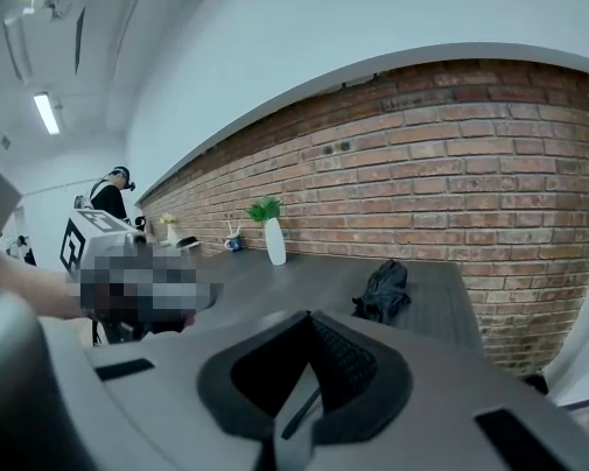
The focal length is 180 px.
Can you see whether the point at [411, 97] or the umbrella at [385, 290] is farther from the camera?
That's the point at [411, 97].

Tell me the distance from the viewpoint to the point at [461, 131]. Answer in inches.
Depth: 14.0 in.

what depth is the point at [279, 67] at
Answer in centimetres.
It's 50.1 cm away.

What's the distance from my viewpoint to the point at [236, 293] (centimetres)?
It's 60.8 cm away.

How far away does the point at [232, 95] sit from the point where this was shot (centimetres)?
Looks like 66.9 cm.

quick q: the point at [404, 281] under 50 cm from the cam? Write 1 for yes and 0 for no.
1

